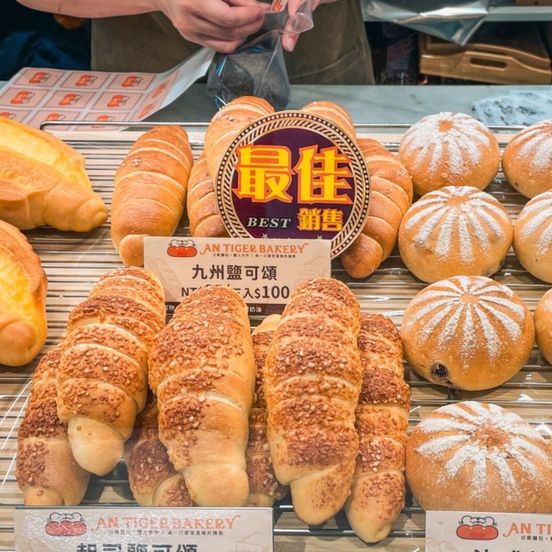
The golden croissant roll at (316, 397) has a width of 5.2 cm.
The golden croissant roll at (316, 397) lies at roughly 58.9 cm from the camera.
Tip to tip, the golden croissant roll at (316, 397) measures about 13.9 cm.
